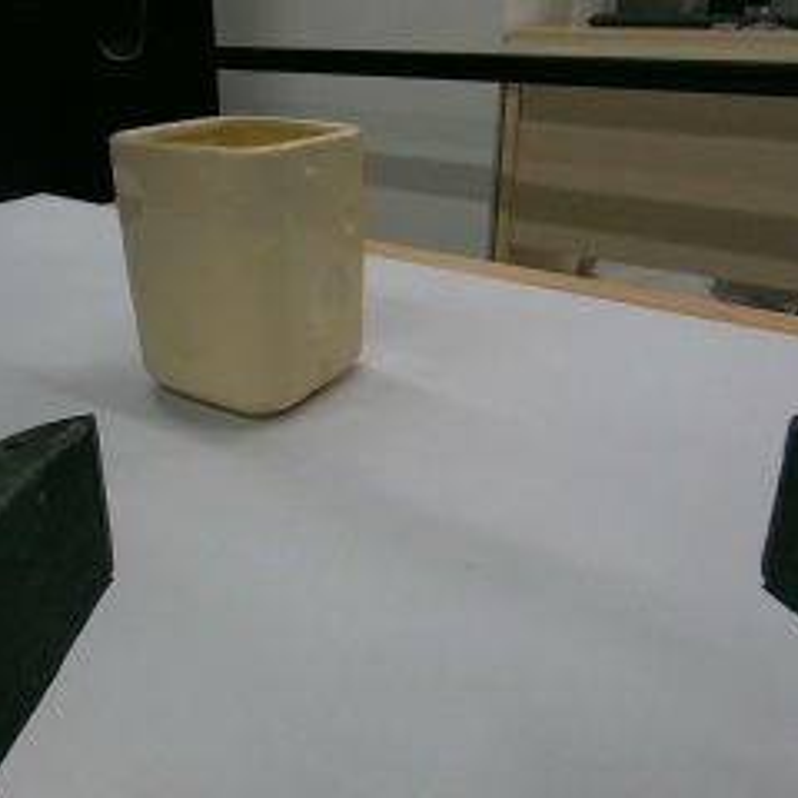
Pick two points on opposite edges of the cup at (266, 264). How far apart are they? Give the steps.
Physical span ≈ 9.6 cm
Endpoints: (129, 270), (361, 261)
Span in the image = √((361 − 129)² + (270 − 261)²) = 232 px
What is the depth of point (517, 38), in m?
1.352
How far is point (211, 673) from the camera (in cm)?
18.8
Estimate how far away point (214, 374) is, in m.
0.295
